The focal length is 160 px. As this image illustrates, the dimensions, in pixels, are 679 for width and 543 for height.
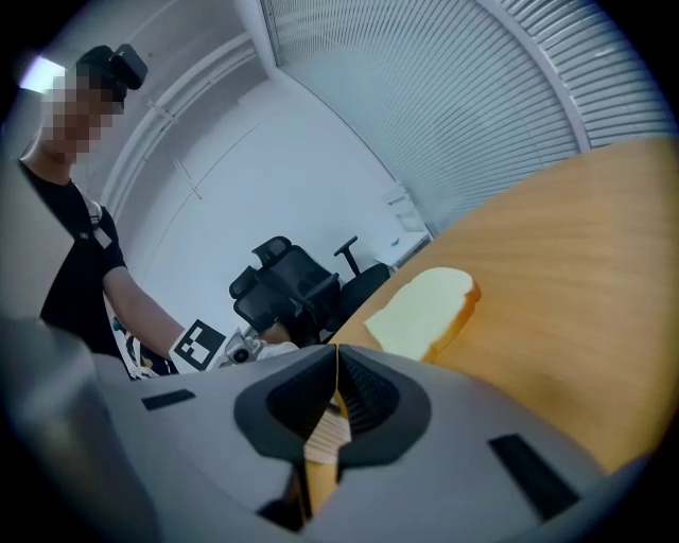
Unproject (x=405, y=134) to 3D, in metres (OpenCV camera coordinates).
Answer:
(0.344, -0.714, 0.674)

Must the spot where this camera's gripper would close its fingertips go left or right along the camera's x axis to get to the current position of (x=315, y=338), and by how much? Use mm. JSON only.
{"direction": "left", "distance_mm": 155}

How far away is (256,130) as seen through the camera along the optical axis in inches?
44.83

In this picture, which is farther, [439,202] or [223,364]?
[439,202]

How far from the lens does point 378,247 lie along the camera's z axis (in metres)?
1.445

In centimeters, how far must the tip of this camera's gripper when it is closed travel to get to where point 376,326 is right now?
12.1

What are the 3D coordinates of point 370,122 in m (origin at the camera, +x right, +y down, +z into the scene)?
(0.188, -0.917, 0.797)

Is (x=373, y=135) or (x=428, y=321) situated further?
(x=373, y=135)

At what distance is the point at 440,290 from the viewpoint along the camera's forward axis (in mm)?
175

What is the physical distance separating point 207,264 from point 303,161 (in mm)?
1348

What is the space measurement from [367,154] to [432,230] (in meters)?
0.783

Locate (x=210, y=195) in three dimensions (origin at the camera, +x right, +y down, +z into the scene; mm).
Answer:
(-1253, -702, 1223)

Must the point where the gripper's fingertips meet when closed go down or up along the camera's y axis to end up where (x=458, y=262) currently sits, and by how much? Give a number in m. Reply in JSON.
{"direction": "up", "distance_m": 0.062}

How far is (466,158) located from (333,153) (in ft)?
3.528

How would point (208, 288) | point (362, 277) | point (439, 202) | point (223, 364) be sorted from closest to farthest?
point (223, 364), point (439, 202), point (362, 277), point (208, 288)

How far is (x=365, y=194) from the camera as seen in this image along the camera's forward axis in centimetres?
132.9

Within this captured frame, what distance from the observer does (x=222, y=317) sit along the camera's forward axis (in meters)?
1.433

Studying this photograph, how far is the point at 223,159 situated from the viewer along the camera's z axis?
3.830 ft

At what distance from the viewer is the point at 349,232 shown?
1395 mm

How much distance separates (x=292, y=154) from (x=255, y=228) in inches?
29.06

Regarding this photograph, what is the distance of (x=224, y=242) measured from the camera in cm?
131.5

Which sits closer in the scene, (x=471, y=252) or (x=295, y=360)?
(x=295, y=360)

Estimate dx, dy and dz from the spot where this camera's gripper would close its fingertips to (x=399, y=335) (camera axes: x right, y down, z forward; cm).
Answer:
(7.3, 2.3, 6.2)

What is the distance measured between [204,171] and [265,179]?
72.5cm

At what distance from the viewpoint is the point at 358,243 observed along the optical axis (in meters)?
1.423

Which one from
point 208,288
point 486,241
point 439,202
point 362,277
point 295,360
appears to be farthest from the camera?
point 208,288

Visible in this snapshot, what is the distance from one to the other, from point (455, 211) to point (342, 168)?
3.176 ft
